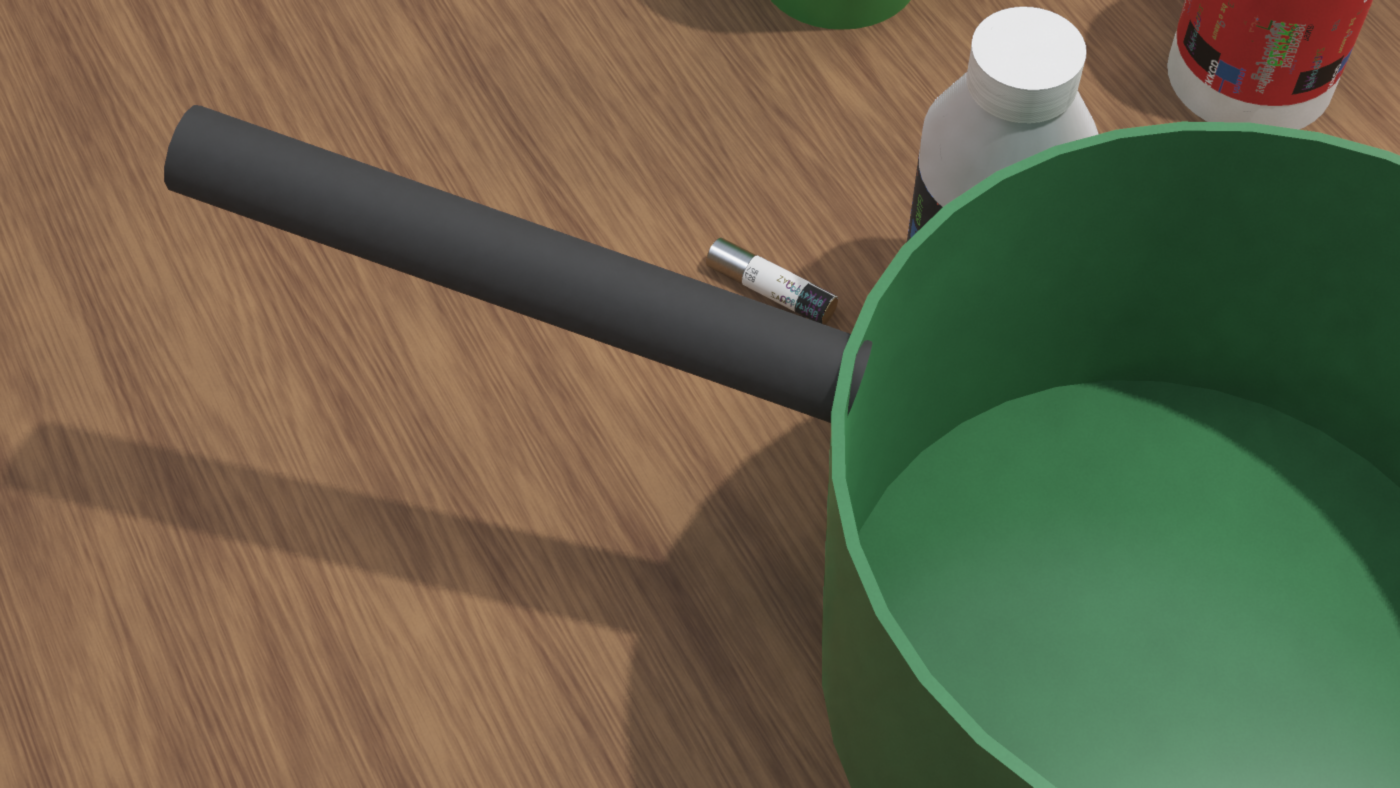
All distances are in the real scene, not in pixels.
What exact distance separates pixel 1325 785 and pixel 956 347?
0.153 metres

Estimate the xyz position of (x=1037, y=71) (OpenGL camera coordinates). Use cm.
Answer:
(8.8, 8.5, -45.7)

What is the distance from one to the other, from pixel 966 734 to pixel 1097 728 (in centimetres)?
13.0

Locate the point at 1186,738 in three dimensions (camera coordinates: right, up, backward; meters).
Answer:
(0.132, -0.094, -0.473)

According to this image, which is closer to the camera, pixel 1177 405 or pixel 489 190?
pixel 1177 405

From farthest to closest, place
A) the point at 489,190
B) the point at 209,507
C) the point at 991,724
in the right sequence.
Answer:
1. the point at 489,190
2. the point at 209,507
3. the point at 991,724

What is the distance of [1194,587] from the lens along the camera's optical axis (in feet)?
1.634

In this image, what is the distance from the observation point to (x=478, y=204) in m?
0.417

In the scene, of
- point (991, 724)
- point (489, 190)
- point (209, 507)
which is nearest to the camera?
point (991, 724)

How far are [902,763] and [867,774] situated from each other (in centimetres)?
3.9

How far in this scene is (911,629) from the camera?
492 millimetres

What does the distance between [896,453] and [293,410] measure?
187 millimetres

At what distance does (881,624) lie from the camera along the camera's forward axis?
372mm

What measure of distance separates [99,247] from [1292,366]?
380mm

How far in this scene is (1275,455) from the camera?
20.54 inches

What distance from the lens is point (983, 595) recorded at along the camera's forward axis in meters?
0.498

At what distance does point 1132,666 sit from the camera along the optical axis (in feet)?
1.591

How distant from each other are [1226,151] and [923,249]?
0.290ft

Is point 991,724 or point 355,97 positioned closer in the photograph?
point 991,724

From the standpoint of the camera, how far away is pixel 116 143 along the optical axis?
601mm

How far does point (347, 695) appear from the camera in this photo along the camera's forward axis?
1.600 ft

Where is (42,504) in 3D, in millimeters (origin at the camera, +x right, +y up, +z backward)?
(-197, -33, -523)

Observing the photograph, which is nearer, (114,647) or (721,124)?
(114,647)
